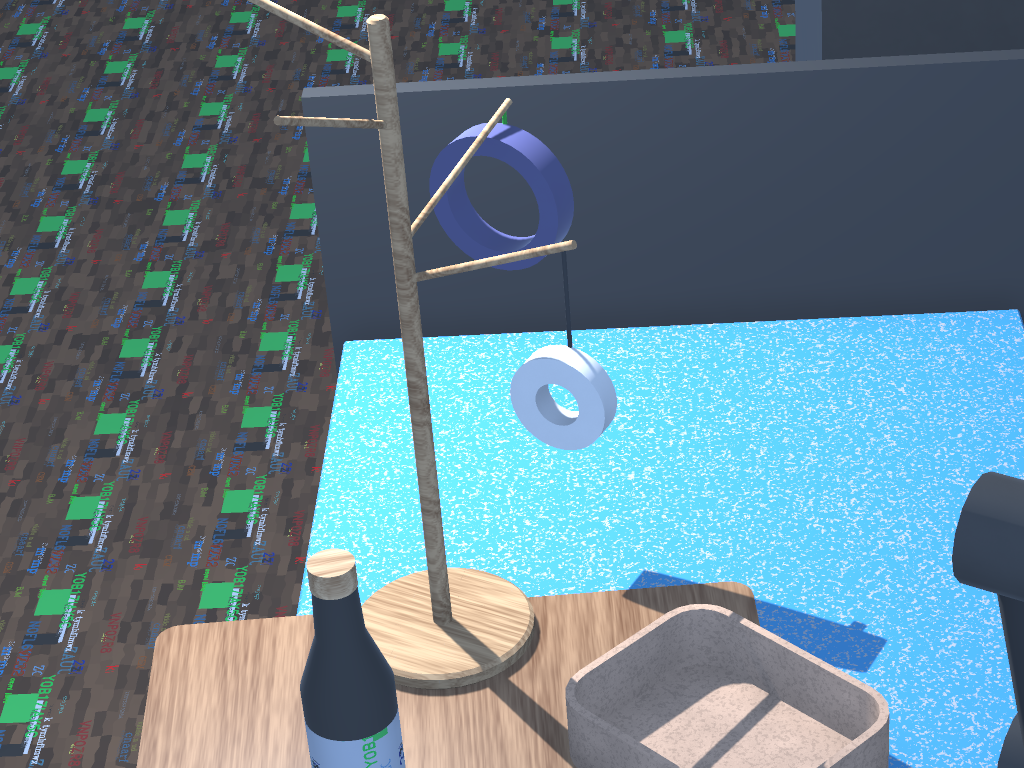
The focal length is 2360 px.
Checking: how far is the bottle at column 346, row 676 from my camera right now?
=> 4.8 ft
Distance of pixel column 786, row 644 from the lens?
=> 5.3 ft
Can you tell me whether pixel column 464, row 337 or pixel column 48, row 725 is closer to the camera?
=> pixel column 464, row 337
